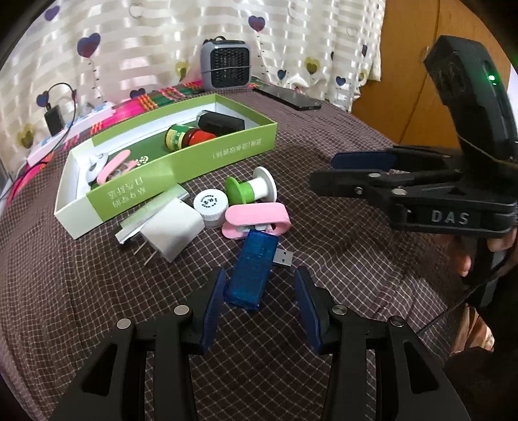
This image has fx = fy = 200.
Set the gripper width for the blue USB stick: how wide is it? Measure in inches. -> 0.9 inches
